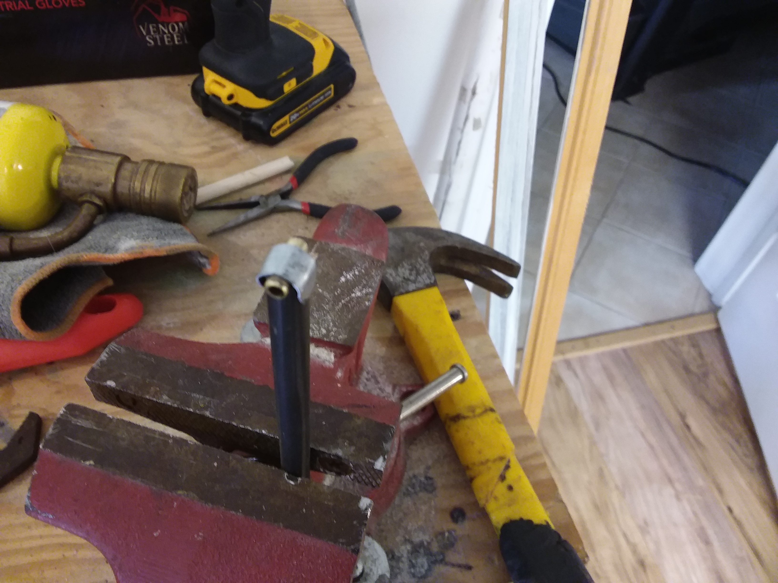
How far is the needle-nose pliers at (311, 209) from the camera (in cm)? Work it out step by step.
Edge pixels: (215, 228), (400, 214)
Real size across the view ≈ 14.5 cm
Size in the image = √((400 - 215)² + (228 - 214)²) = 186 px
Focal length ≈ 610 px
Depth = focal length · real size / size in the image = 610 · 14.5 / 186 = 47.6 cm
